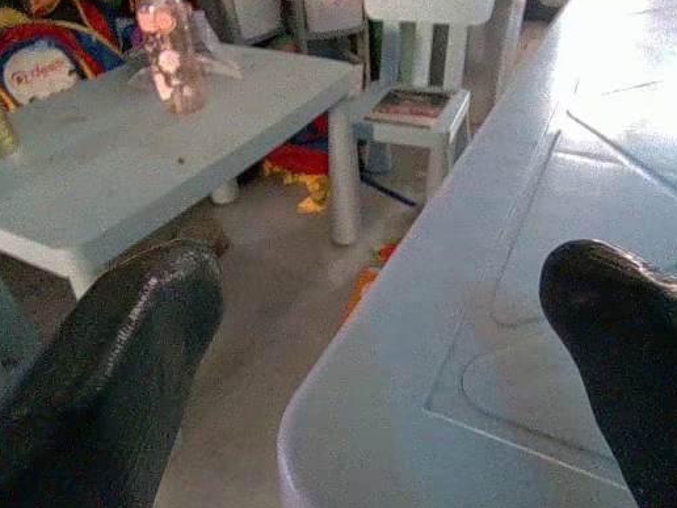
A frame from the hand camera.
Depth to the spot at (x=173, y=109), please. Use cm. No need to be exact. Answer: about 93 centimeters
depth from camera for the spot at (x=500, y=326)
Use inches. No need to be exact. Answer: about 5 inches
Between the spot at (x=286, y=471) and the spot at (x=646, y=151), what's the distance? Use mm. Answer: about 174 millimeters
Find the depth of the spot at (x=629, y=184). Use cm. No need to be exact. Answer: about 18 centimeters
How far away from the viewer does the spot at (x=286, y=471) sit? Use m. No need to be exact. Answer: about 0.11 meters
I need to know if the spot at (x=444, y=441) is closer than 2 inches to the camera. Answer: no
